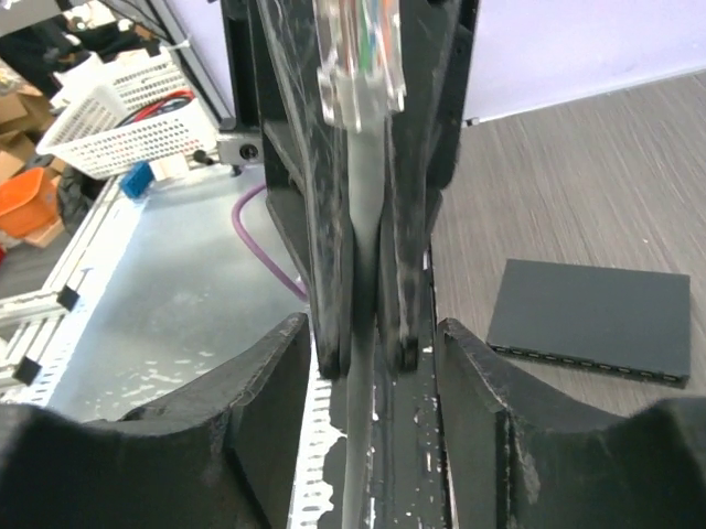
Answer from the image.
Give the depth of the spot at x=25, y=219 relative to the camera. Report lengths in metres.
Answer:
2.526 m.
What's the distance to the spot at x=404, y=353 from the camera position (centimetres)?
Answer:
8.8 cm.
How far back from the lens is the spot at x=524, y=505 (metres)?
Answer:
0.062 m.
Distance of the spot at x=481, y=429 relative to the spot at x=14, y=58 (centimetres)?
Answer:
148.3 cm.
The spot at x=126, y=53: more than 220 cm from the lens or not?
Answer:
No.
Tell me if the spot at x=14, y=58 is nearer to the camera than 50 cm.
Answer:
No.
